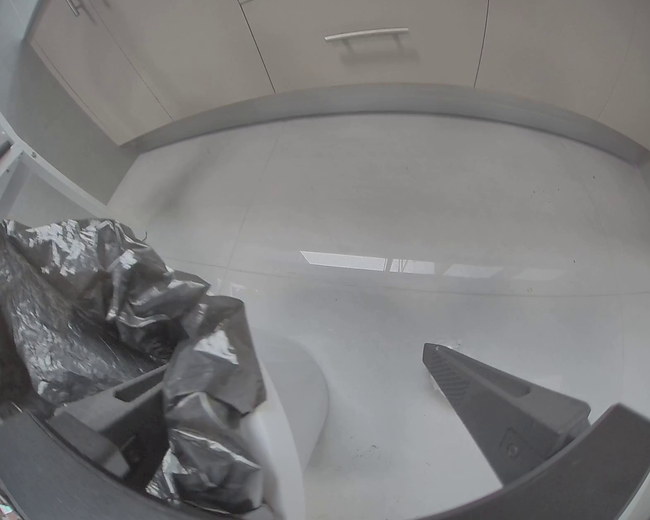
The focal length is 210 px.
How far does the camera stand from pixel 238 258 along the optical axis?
1.288 feet

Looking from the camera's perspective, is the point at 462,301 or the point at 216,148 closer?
the point at 462,301

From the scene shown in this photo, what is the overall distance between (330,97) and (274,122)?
193mm

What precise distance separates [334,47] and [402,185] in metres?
0.31

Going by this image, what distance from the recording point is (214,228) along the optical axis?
1.429 ft

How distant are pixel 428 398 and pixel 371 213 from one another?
30.2 centimetres

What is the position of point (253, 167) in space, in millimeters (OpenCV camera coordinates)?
(-179, -230, 488)

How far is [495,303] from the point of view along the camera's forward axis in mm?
273

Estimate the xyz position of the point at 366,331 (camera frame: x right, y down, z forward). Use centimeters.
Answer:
(6.0, 10.4, 30.1)

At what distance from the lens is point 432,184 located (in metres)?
0.37

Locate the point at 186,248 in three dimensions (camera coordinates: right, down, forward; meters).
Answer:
(-0.314, -0.023, 0.432)

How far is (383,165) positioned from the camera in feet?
1.34

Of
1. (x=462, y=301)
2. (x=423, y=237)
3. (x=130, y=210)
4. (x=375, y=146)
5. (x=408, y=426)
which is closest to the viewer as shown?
(x=408, y=426)

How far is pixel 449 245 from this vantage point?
1.055 ft

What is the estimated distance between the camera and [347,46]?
29.6 cm

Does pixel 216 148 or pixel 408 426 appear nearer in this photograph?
pixel 408 426

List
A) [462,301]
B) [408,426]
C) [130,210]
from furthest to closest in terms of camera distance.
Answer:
[130,210]
[462,301]
[408,426]

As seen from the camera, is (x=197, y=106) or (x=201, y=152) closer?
(x=197, y=106)

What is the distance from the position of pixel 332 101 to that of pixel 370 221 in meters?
0.36

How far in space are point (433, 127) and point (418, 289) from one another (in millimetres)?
402

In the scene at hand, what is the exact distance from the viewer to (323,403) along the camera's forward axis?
0.27 metres

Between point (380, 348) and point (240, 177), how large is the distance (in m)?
0.48

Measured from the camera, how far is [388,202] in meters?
0.37
